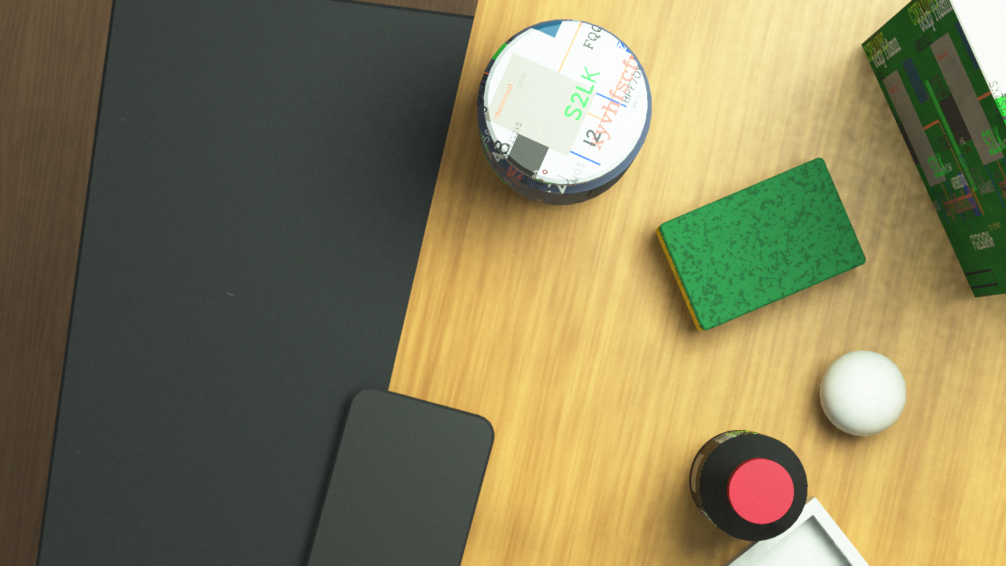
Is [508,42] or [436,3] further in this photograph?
[436,3]

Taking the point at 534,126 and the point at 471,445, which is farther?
the point at 471,445

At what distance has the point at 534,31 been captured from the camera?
1.177m

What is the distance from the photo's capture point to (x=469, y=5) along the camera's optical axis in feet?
7.266

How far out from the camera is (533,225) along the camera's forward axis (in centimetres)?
129.1

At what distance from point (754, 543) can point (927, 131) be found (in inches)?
8.81

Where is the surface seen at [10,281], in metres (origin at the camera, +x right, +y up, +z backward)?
(-0.428, 0.002, -2.207)

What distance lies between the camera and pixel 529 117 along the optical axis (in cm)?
117.5

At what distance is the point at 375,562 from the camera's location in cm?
127.8

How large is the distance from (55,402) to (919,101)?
1.169m

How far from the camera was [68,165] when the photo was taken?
2.210 m

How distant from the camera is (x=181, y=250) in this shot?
1.291 meters

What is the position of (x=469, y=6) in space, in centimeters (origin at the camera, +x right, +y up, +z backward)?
(-2.9, 24.1, -221.5)

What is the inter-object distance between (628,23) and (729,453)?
0.236 metres

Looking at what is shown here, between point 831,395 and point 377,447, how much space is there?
8.99 inches

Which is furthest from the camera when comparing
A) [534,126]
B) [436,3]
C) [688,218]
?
[436,3]

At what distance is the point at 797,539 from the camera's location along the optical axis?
128.3cm
